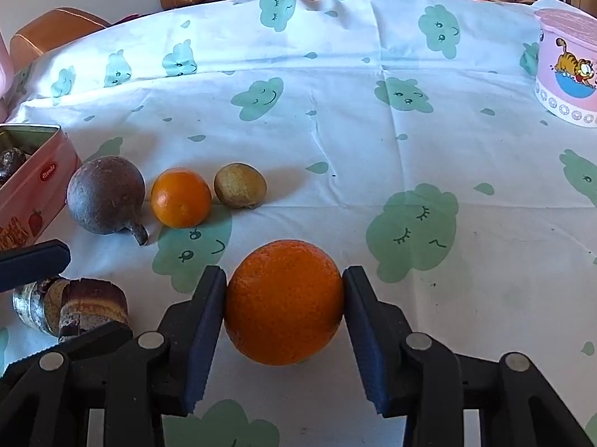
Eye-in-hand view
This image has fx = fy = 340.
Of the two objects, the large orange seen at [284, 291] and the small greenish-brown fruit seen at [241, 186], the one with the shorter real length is the small greenish-brown fruit.
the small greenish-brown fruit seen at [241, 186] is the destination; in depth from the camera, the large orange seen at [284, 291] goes farther
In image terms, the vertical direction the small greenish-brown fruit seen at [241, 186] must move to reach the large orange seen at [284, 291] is down.
